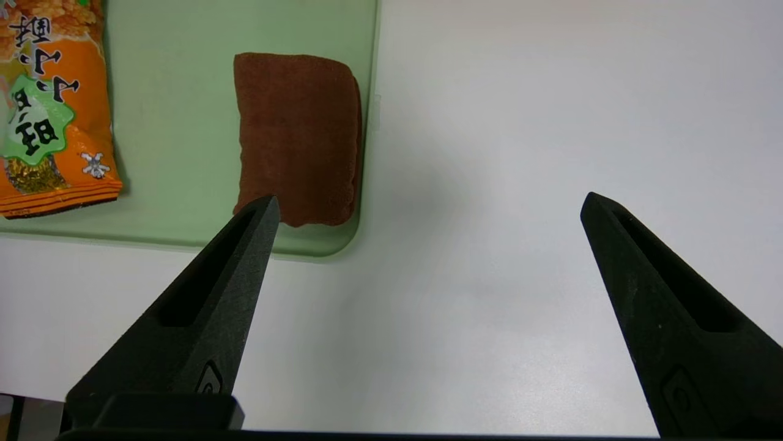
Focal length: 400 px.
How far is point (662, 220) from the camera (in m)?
0.29
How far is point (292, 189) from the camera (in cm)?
27.2
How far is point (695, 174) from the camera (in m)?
0.29
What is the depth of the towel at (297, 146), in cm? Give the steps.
True span ~ 12.1 cm
Endpoints: (297, 55), (298, 226)
Span in pixels = sqrt((298 - 297)**2 + (226 - 55)**2) = 171 px
Depth = focal length * true span / span in pixels = 400 * 12.1 / 171 = 28.3 cm
